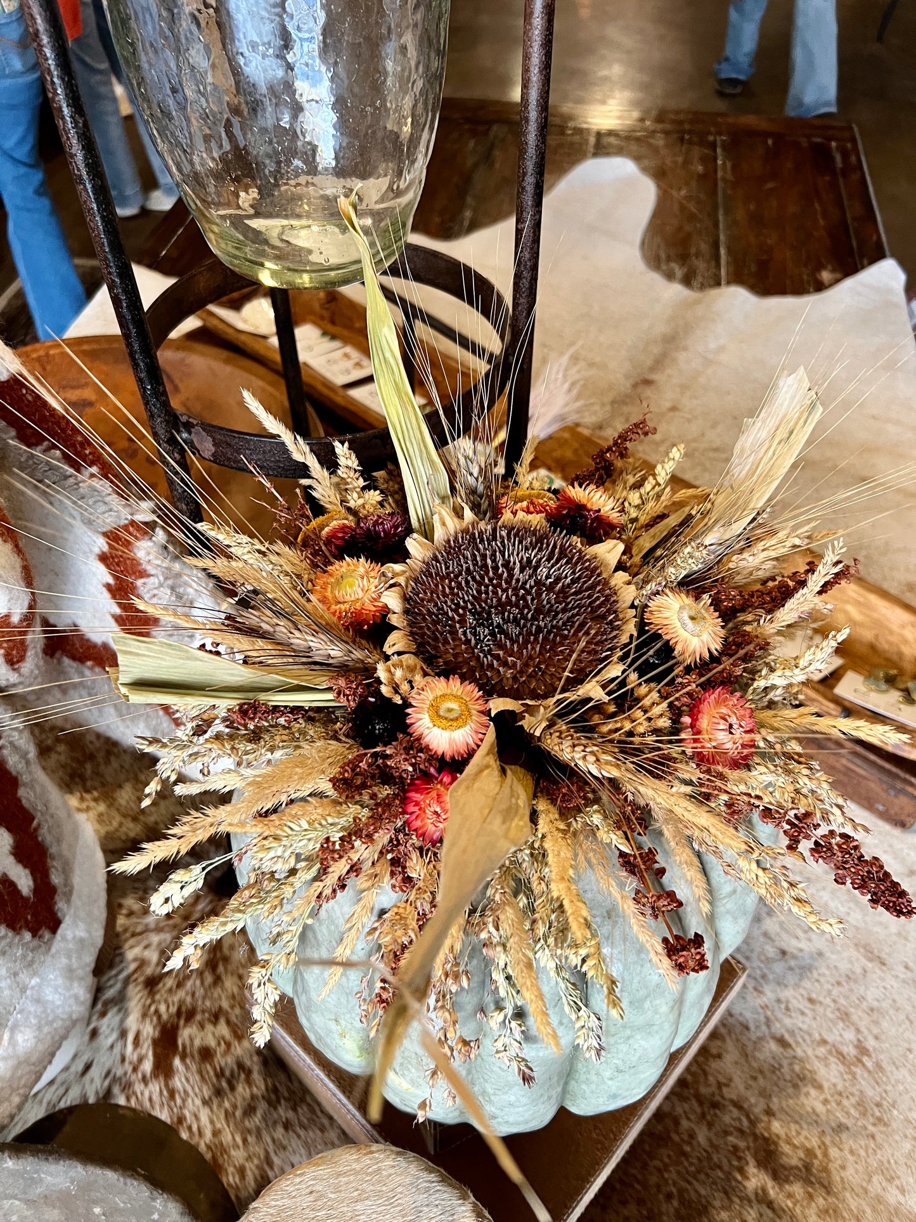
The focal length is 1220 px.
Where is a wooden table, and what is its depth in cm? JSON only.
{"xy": [698, 179], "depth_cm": 180.3}
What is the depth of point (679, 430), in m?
1.34
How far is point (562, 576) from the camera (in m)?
0.64
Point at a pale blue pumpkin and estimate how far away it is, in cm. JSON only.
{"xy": [553, 1073], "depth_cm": 68.4}
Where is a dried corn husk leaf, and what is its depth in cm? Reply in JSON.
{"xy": [459, 876], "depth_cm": 50.6}
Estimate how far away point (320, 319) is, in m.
1.25
